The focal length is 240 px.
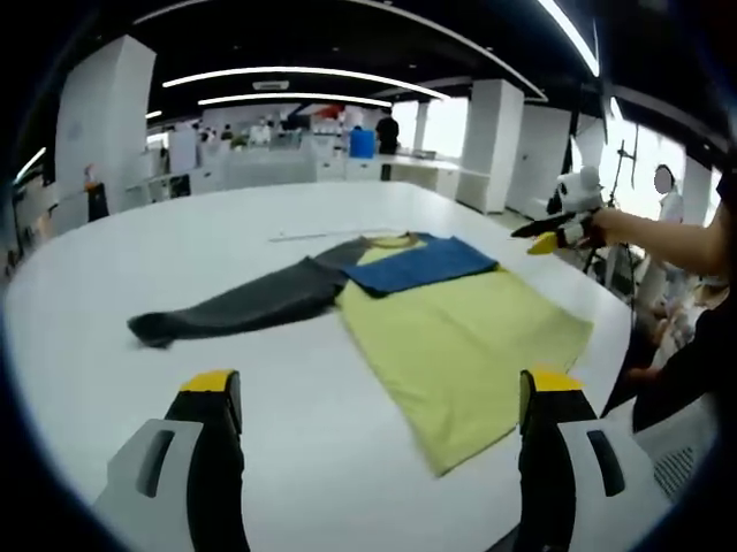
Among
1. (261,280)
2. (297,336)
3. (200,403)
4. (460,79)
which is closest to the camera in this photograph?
(200,403)

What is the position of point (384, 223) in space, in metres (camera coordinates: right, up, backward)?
(0.013, 0.119, -0.622)

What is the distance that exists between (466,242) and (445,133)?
563.5 centimetres

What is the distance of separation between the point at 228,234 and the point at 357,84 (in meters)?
6.561

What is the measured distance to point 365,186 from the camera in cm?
101.8

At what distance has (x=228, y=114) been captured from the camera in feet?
14.815

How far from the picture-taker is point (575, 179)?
28.0 centimetres

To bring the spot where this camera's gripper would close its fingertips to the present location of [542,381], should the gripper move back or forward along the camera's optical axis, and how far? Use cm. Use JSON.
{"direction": "back", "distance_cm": 4.7}

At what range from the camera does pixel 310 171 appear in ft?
3.488

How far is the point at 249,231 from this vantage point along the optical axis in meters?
0.500

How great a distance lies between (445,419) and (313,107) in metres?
6.971

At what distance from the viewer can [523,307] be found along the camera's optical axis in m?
0.356

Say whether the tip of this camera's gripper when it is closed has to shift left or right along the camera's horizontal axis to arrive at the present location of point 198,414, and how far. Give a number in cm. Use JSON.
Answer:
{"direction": "left", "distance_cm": 6.3}

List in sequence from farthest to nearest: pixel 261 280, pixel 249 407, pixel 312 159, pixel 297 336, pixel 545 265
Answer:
pixel 312 159 → pixel 545 265 → pixel 261 280 → pixel 297 336 → pixel 249 407

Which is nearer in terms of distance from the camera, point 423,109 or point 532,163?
point 532,163

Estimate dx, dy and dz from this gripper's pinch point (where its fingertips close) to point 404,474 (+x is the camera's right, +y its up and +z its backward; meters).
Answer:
(0.023, -0.110, -0.016)

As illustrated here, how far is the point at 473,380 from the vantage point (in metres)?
0.229

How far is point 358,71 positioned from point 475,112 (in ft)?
8.866

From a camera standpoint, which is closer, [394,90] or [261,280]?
[261,280]

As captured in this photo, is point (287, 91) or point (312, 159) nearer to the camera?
point (312, 159)

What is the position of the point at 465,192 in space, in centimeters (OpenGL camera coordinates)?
(158.8, 141.0, -411.6)

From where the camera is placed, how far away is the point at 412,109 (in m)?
5.593

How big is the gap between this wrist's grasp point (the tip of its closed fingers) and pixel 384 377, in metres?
0.118

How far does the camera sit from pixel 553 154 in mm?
3417

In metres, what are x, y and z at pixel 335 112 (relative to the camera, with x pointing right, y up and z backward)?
(-1.153, 4.217, -5.487)

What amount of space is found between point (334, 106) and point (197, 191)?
17.026ft

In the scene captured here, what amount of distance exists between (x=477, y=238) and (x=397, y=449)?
1.849ft
